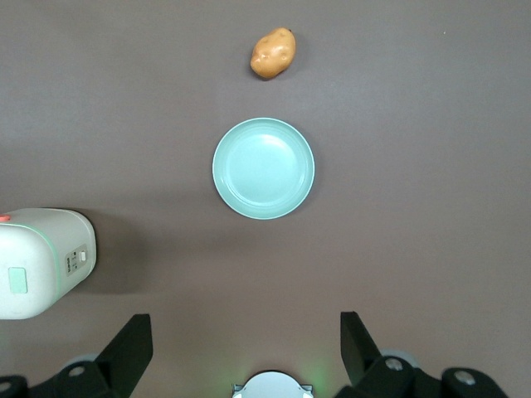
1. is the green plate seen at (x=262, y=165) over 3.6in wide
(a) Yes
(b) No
a
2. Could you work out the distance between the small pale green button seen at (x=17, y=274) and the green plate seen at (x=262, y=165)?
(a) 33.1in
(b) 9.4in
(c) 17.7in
c
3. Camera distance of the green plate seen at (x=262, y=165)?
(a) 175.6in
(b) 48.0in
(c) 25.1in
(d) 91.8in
c
